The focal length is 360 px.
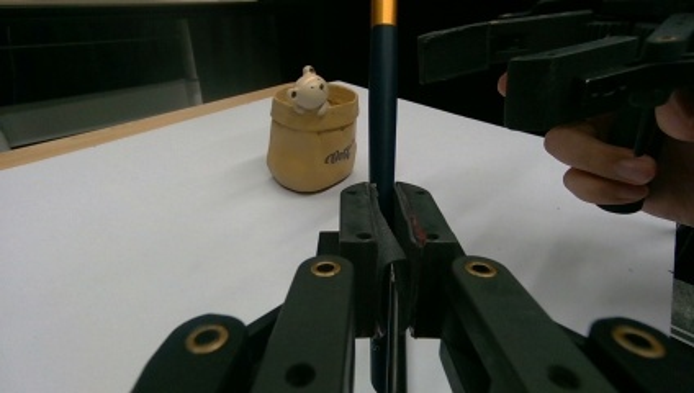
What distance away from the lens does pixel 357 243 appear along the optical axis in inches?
2.80

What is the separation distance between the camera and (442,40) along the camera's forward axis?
0.179 metres

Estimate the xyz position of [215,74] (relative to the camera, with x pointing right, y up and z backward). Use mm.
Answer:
(-636, 590, -1702)

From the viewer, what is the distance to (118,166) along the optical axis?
0.349m

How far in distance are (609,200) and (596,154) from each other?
0.106 ft

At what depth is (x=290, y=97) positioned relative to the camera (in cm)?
26.3

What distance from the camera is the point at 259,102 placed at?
52.9 centimetres

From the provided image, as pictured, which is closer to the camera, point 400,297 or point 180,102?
point 400,297

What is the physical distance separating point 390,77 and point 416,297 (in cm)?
5.1

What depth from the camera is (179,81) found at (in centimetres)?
163.2

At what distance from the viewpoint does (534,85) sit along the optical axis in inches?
4.46

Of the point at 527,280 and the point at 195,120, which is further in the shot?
the point at 195,120

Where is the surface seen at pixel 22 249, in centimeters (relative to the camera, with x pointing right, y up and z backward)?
(-22.5, -3.6, -24.4)

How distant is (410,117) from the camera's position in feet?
1.647

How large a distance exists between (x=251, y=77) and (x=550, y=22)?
1.834m

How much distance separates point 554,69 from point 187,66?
5.822 ft

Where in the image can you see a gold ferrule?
(383, 10)

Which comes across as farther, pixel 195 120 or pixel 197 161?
pixel 195 120
